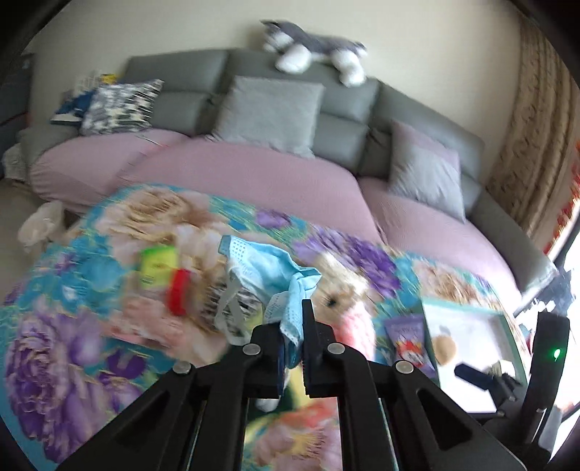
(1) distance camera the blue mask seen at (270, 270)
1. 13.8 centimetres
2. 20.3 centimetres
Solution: 1
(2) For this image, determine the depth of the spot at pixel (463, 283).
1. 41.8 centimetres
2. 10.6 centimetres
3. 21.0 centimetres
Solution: 1
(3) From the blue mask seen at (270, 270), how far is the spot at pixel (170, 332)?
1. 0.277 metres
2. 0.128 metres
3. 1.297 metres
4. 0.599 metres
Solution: 2
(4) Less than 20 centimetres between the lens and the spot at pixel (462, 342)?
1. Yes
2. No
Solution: 2
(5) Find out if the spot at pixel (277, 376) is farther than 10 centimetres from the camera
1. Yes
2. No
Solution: 2
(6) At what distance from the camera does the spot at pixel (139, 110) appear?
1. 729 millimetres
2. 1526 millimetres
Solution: 1
